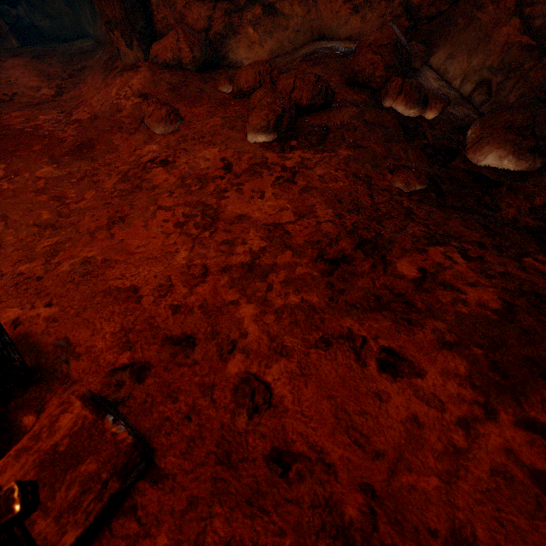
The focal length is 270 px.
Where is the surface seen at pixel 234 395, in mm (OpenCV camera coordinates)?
(-76, 241, 538)

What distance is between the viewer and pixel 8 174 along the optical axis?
1392 millimetres

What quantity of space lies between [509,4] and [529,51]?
23cm

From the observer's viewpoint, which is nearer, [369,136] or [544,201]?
[544,201]

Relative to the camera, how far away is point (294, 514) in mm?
403

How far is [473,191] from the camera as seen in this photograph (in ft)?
3.49

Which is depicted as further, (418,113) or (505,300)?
(418,113)

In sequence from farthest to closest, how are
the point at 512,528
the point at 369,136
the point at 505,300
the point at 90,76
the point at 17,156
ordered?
the point at 90,76 → the point at 17,156 → the point at 369,136 → the point at 505,300 → the point at 512,528

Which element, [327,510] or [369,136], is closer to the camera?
[327,510]

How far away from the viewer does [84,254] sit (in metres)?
0.96

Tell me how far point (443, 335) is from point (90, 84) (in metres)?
2.94

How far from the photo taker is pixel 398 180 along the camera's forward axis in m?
1.04

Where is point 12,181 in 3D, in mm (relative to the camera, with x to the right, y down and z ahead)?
(-1293, -455, 1354)

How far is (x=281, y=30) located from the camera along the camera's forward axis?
195cm

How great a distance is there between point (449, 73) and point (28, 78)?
11.2ft

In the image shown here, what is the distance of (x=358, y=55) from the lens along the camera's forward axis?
1.38 metres

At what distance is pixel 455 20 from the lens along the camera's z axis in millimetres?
1448

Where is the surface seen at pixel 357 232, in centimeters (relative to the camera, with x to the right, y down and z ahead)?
(27, -13, 87)

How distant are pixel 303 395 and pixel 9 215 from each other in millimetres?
1461

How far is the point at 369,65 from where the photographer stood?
1.35 meters

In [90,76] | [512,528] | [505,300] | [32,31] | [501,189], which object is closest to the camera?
[512,528]

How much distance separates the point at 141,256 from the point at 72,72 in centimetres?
288

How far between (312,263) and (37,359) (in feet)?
2.50
